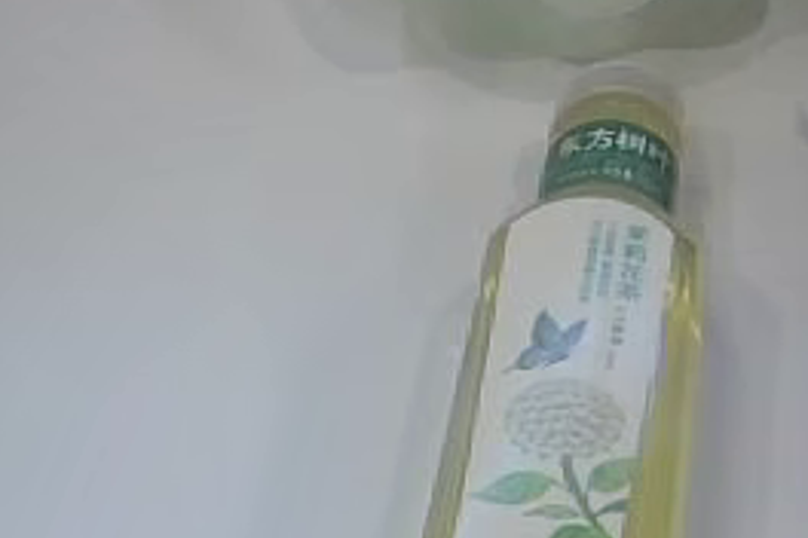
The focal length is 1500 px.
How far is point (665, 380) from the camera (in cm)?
37.6
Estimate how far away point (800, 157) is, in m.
0.501
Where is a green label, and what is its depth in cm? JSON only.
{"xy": [610, 151], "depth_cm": 43.6}
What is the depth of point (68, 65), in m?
0.567
